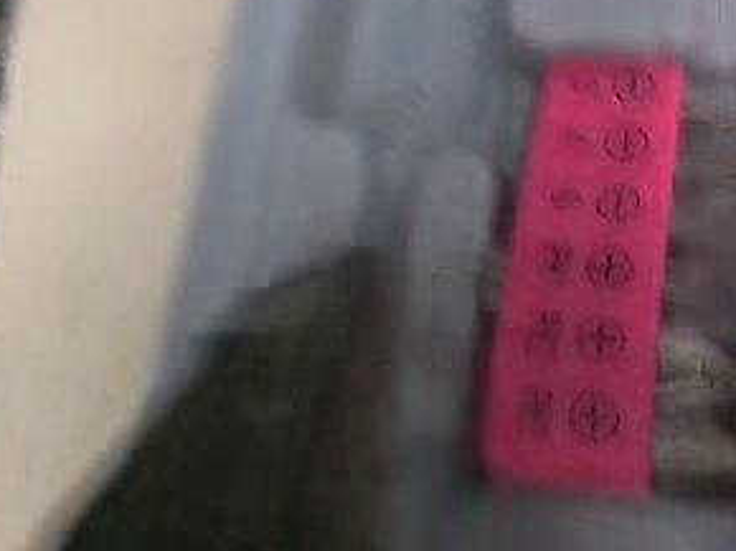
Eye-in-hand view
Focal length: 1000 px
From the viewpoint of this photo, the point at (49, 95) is 143 mm away.
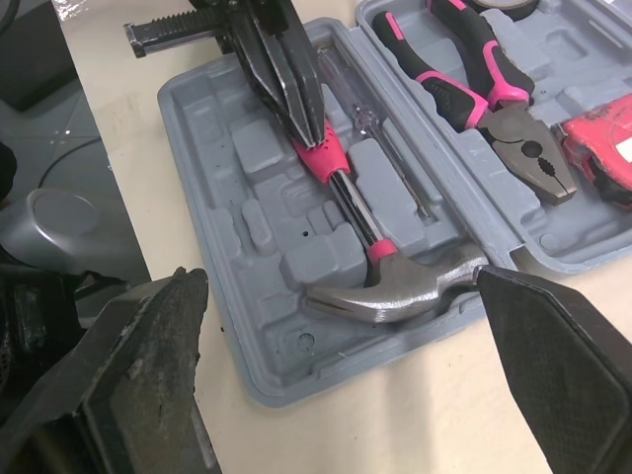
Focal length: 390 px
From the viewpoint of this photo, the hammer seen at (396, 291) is 159 mm away.
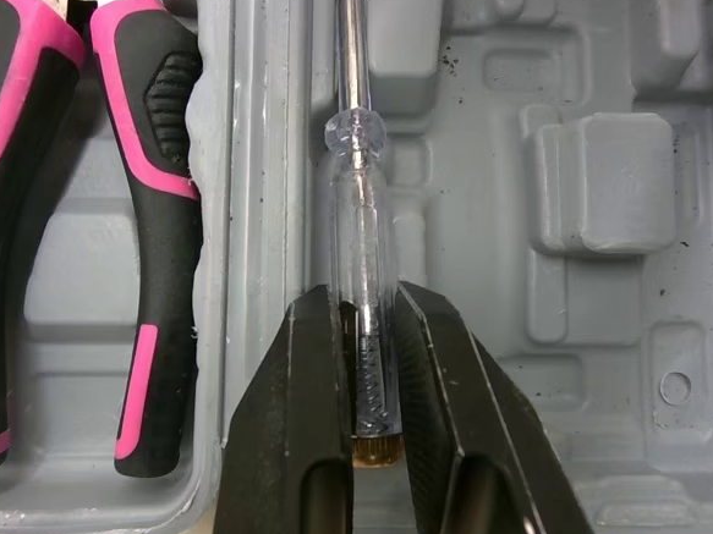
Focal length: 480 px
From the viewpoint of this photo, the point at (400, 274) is 106 mm away.
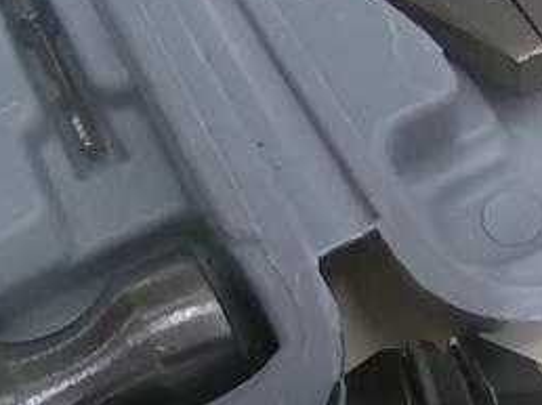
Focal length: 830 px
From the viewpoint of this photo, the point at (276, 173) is 104 mm away.
